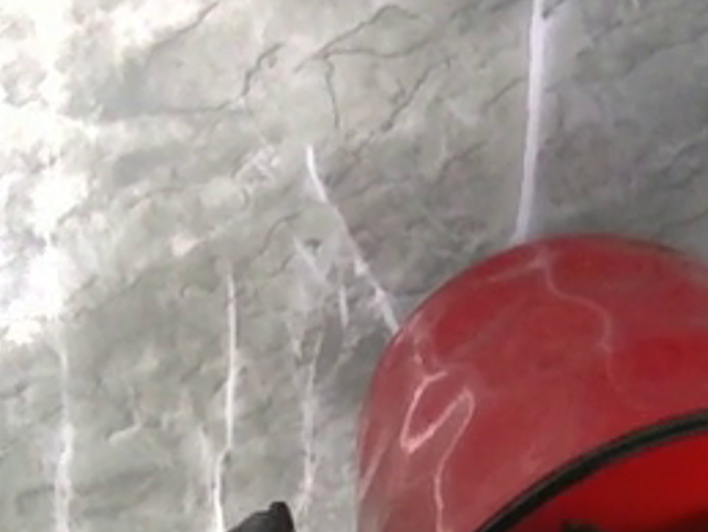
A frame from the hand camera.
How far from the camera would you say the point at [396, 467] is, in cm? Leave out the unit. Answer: 14.4
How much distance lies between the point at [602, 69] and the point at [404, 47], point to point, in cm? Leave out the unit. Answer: 3.4
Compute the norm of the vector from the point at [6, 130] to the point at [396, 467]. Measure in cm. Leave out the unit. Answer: 8.8
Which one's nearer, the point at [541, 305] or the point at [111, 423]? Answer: point at [541, 305]
